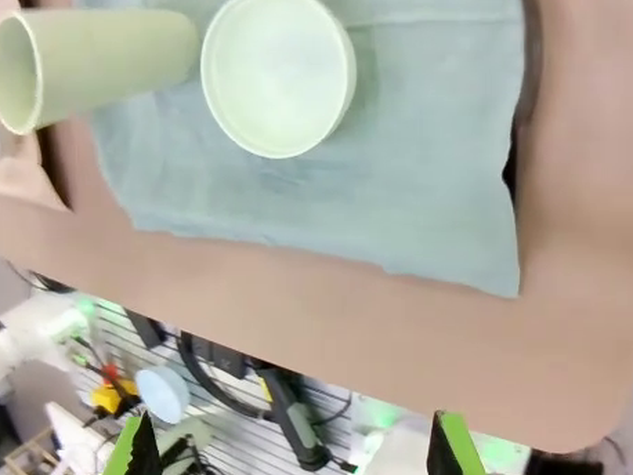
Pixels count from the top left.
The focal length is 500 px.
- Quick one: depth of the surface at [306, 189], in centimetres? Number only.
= 38.8
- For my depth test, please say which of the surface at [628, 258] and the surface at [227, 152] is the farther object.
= surface at [227, 152]
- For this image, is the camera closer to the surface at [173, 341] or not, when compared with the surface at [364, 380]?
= no
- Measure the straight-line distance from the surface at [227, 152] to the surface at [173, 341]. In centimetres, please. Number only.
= 51.4
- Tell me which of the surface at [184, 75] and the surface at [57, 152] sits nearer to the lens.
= surface at [184, 75]
